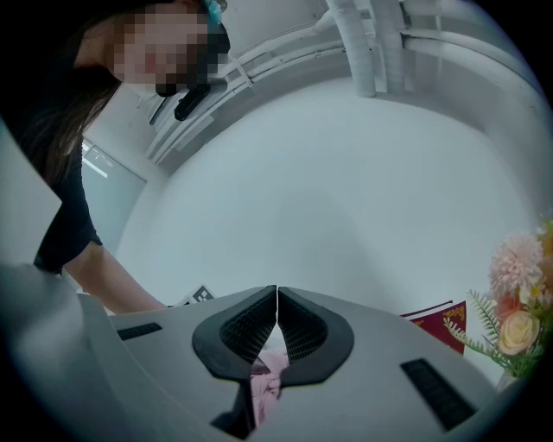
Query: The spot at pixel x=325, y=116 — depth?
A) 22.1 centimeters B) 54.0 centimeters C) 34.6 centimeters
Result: B
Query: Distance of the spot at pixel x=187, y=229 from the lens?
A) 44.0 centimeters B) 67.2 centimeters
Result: B
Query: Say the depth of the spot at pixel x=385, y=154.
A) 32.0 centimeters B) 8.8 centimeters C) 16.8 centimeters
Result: A
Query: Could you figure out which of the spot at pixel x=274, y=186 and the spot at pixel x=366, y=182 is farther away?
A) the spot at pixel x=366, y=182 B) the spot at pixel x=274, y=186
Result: B
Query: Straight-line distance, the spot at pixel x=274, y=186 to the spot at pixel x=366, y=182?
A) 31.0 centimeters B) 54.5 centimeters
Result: A
